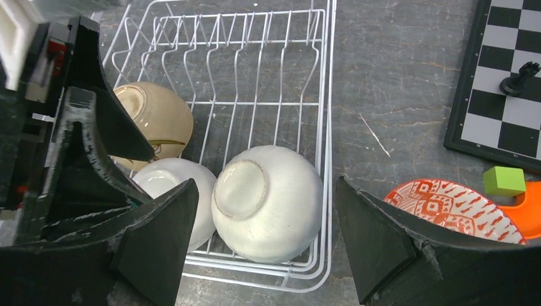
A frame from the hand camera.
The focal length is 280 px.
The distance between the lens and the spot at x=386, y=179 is 32.2 cm.
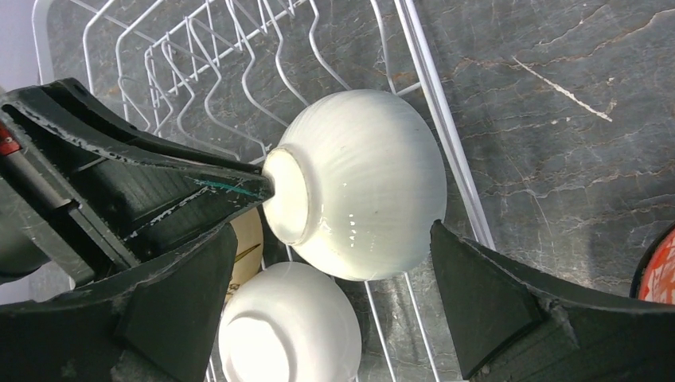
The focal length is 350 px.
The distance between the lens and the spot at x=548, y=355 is 6.7 cm.
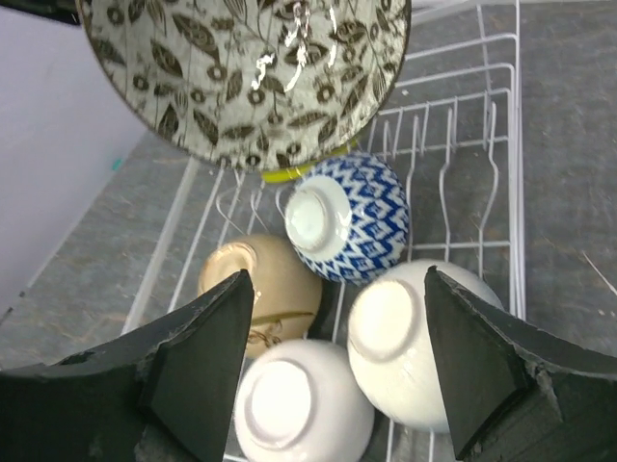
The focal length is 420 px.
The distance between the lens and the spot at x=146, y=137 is 74.7 cm.
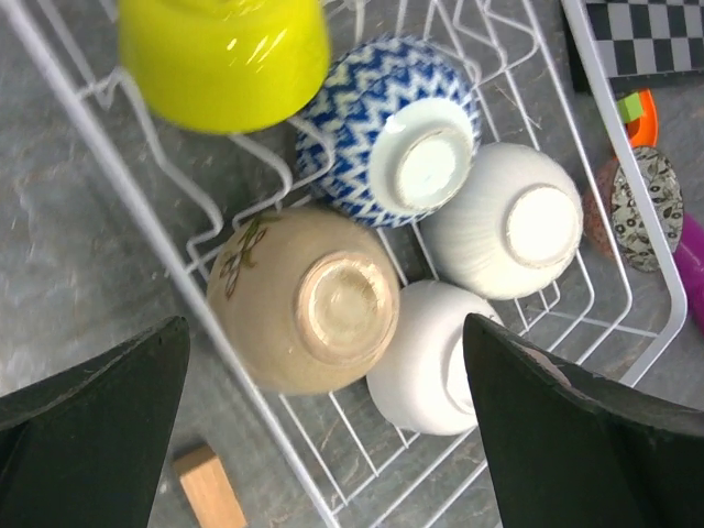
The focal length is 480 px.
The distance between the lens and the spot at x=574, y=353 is 47.9 cm.
